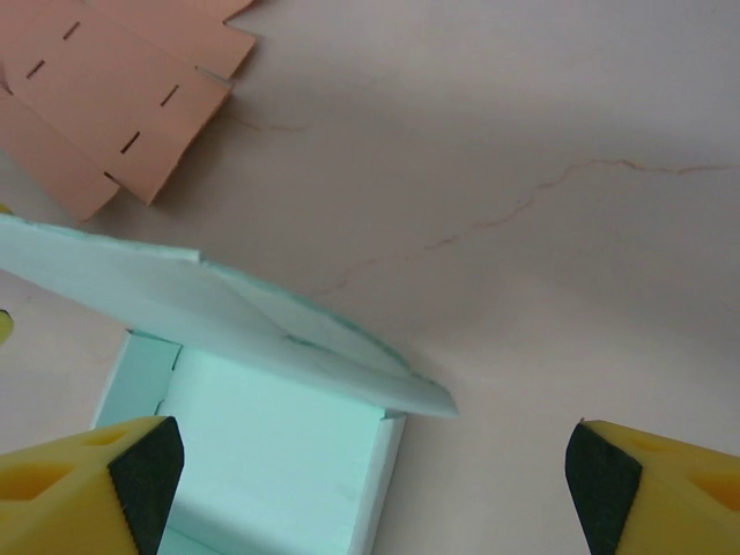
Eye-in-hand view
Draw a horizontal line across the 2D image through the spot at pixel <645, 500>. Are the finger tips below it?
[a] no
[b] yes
a
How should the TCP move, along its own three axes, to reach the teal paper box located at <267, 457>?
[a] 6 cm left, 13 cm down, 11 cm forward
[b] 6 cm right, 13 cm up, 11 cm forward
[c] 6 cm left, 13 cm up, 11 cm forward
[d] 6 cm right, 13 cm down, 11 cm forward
a
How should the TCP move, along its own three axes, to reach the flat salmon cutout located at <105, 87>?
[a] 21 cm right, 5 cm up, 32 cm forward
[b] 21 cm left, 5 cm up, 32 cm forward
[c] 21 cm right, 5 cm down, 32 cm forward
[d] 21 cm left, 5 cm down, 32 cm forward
b
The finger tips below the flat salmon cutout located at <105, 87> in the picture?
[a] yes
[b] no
a
